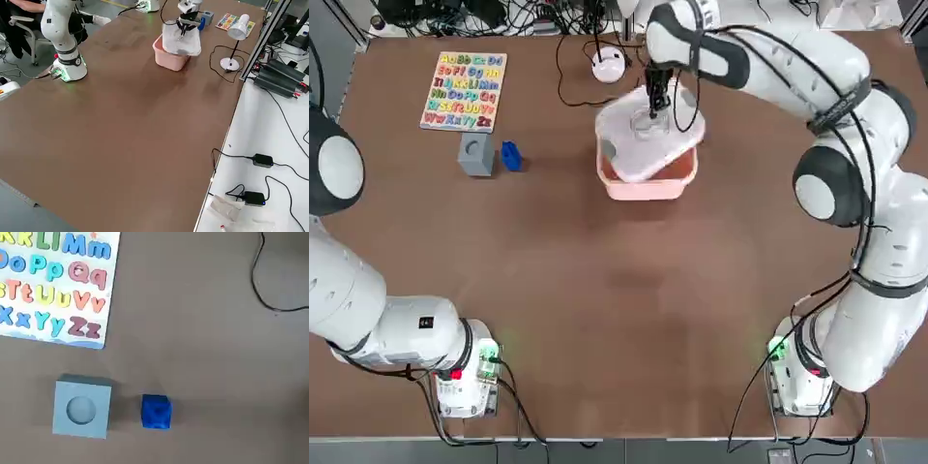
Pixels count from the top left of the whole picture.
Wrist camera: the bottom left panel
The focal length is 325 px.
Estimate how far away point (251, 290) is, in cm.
57.6
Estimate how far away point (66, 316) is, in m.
0.572
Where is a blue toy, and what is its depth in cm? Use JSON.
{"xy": [155, 413], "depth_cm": 54.0}
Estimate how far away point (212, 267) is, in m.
0.566
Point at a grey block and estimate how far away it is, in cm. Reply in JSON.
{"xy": [82, 409], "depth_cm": 54.2}
